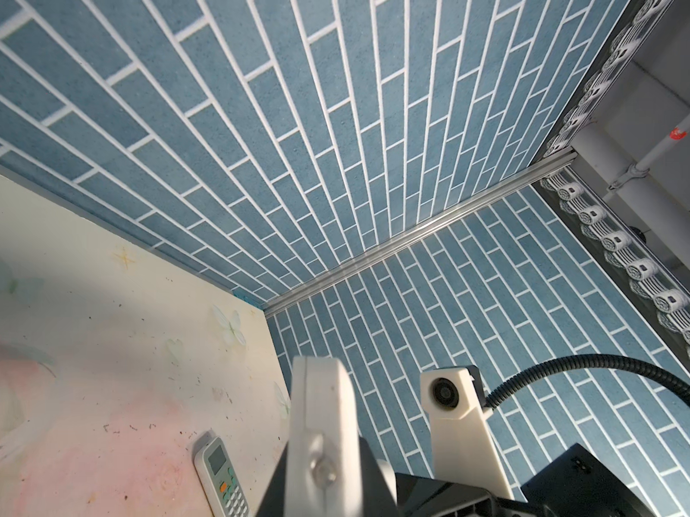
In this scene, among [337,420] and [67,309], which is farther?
[67,309]

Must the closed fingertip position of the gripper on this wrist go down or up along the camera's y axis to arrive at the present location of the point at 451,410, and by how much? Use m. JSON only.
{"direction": "down", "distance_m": 0.048}

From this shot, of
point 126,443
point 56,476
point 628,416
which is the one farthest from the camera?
point 628,416

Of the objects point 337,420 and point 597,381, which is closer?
point 337,420

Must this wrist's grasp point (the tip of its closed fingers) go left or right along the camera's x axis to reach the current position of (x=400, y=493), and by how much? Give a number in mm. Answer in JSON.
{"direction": "right", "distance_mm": 48}

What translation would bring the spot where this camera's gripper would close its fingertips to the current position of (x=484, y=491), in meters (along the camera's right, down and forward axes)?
(0.093, 0.076, 0.085)

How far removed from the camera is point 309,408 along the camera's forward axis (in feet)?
0.23

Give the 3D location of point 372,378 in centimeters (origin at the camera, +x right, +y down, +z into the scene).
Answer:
(7.1, 30.2, 75.9)

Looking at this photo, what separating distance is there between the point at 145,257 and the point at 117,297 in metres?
0.10

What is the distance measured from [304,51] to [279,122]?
0.284ft

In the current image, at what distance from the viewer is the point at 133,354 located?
0.33 metres

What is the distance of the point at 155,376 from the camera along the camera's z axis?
34.2cm

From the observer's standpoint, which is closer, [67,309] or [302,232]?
[67,309]

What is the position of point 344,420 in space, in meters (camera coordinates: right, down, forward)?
(0.000, 0.037, 0.068)

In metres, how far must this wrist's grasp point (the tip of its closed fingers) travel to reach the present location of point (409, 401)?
0.71

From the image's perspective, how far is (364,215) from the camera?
697mm

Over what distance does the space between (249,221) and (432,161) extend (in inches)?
15.48

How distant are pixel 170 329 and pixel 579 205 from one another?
0.98 metres

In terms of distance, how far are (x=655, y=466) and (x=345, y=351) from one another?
2.204 feet

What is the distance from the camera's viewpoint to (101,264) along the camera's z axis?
0.34 m

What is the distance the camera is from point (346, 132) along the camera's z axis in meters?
0.47

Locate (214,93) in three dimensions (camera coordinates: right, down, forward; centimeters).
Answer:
(-15.3, -17.8, 34.2)

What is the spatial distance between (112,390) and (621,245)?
3.421 feet

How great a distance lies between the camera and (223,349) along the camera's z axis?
1.711ft

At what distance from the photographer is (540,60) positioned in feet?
1.74

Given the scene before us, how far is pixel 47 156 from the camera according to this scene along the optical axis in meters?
0.32

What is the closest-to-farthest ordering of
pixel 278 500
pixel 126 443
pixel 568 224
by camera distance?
1. pixel 278 500
2. pixel 126 443
3. pixel 568 224
